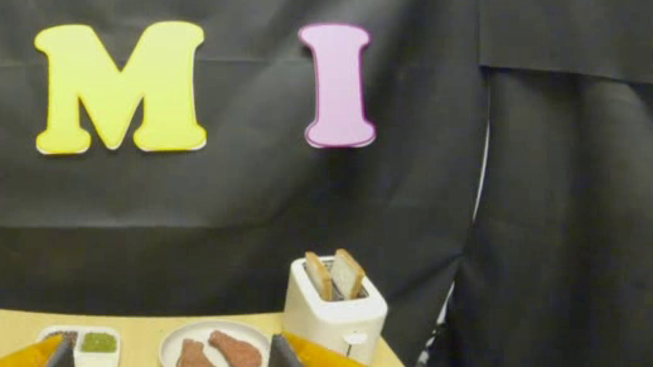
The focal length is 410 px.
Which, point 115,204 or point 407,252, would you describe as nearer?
point 115,204

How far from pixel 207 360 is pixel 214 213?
360mm

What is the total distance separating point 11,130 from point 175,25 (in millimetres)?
434

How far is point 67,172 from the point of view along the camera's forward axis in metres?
0.704

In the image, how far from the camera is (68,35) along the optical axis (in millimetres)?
667

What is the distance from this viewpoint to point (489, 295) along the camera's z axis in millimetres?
1040

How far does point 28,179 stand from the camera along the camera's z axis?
66.6cm

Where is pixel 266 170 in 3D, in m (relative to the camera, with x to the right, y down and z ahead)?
(-0.130, -0.031, 0.880)

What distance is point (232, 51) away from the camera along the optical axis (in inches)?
32.07

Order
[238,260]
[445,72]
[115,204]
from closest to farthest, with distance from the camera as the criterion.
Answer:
[115,204]
[238,260]
[445,72]

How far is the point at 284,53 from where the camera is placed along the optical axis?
857 mm

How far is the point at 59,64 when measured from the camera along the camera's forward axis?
669 mm

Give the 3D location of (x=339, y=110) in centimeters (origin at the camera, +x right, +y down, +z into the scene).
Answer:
(3.6, -18.5, 92.2)

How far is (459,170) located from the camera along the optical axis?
3.572ft

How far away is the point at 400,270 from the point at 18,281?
957 millimetres

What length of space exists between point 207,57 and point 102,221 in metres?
0.458

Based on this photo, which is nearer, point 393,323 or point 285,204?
point 285,204

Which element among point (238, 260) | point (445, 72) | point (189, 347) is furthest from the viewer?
point (445, 72)

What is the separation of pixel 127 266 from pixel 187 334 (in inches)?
9.38

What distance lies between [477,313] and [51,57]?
130.3 centimetres

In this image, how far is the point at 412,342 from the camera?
1.189 m

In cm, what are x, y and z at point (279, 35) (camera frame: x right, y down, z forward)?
(-8.4, -36.7, 84.8)

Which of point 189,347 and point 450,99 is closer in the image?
point 189,347
